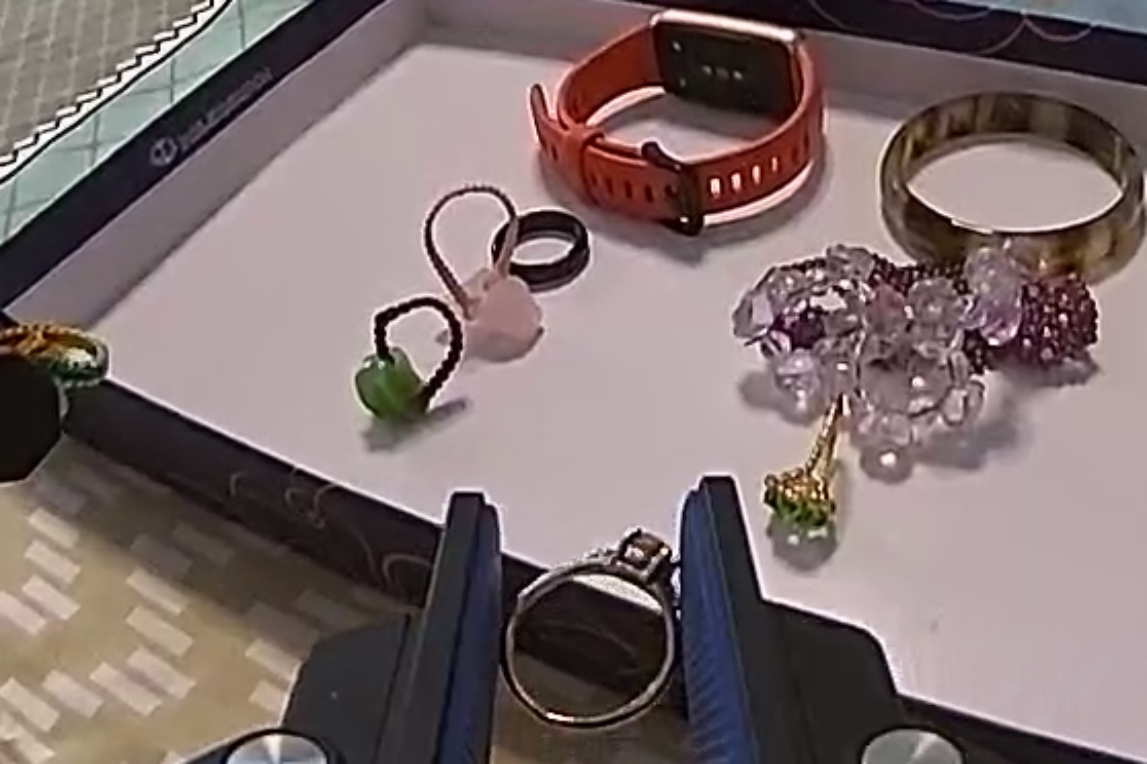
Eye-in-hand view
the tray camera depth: 20.1 cm
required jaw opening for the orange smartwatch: 6.9 cm
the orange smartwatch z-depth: 32.3 cm
